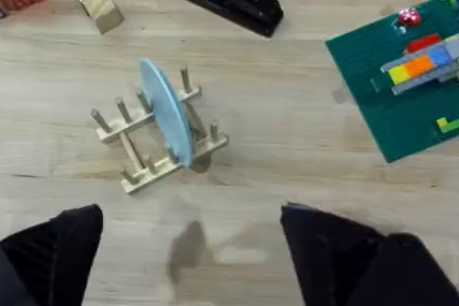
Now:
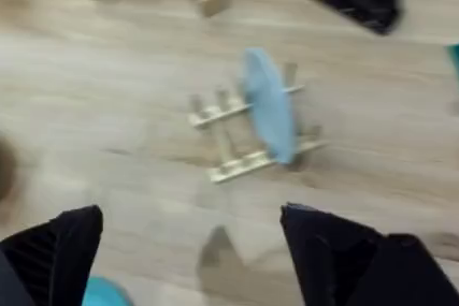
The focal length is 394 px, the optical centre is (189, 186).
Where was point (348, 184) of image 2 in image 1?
[253, 177]
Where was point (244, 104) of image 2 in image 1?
[148, 113]
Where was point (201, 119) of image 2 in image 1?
[108, 133]
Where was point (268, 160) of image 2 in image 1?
[174, 165]
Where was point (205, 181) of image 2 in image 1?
[119, 194]
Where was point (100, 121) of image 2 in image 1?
[5, 147]
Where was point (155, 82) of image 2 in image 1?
[57, 101]
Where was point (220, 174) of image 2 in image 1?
[132, 184]
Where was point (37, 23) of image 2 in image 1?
out of view
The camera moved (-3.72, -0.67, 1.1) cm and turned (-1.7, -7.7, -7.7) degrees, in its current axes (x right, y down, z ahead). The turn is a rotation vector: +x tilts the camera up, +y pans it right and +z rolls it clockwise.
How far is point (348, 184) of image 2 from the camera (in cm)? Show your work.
In image 1: (253, 177)
Lens distortion: small
Without the rotation = (253, 177) rotated by (1.7, 7.7, 7.7) degrees = (310, 177)
Parallax in x = 310 - 348 = -38 px
Pixels from centre = 310 - 189 = 121 px
Depth = (focal length · move right - pixels from centre · move ahead) / parallax = (394 · (-3.72) - 121 · 1.1) / (-38) = (-1465.68 - 133.1) / (-38) = -1598.78 / (-38) = 42.1 cm
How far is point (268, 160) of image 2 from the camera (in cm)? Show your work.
In image 1: (174, 165)
Lens distortion: small
Without the rotation = (174, 165) rotated by (1.7, 7.7, 7.7) degrees = (231, 155)
Parallax in x = 231 - 268 = -37 px
Pixels from centre = 231 - 189 = 42 px
Depth = (focal length · move right - pixels from centre · move ahead) / parallax = (394 · (-3.72) - 42 · 1.1) / (-37) = (-1465.68 - 46.2) / (-37) = -1511.88 / (-37) = 40.9 cm
